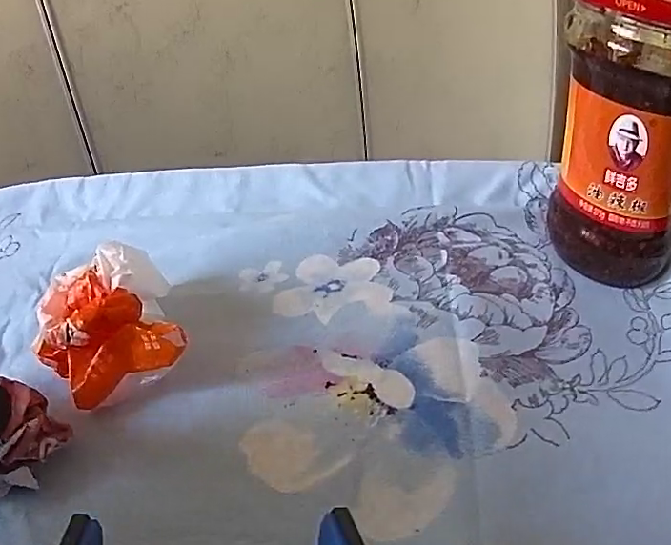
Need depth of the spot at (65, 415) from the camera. around 20.9 centimetres
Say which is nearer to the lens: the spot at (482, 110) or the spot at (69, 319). the spot at (69, 319)
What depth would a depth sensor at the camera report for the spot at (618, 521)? around 16.6 centimetres
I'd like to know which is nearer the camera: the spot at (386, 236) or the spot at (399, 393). the spot at (399, 393)
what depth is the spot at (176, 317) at around 25.3 centimetres
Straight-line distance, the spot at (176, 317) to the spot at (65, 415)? around 6.7 centimetres
